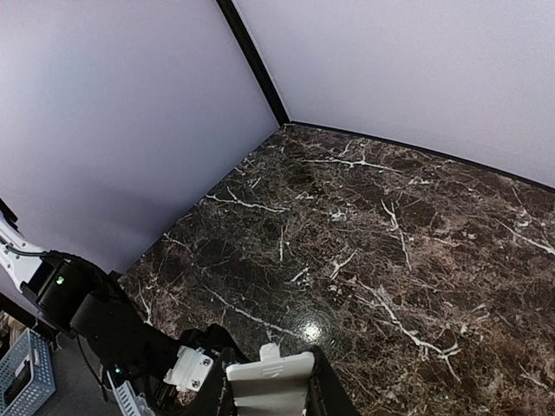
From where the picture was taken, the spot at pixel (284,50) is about 73.9 cm away.
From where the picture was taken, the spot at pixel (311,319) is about 45.3 cm away.
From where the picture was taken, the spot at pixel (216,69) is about 78.5 cm away.
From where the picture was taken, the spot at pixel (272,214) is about 66.3 cm away.
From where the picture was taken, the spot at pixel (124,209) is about 74.4 cm away.
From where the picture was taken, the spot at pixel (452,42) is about 40.0 cm away.
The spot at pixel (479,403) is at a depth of 25.6 cm.
